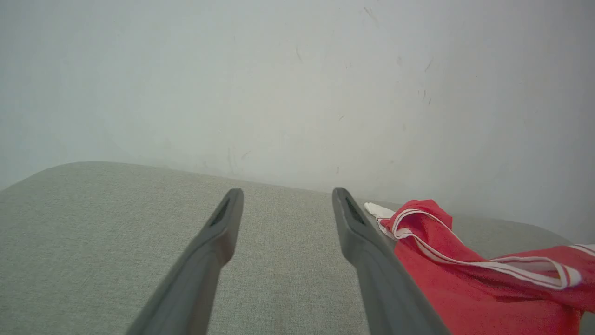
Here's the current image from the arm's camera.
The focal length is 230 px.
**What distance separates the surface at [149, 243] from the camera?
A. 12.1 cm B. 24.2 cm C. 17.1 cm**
B

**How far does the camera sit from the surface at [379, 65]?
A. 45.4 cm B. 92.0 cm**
A

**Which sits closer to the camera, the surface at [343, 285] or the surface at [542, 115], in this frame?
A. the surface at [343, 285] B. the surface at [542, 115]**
A

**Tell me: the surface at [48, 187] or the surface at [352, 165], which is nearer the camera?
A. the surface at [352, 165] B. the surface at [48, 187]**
B

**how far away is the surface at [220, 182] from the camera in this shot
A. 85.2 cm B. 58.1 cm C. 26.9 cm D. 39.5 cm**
D

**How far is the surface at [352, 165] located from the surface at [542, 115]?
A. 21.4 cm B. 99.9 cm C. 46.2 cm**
C

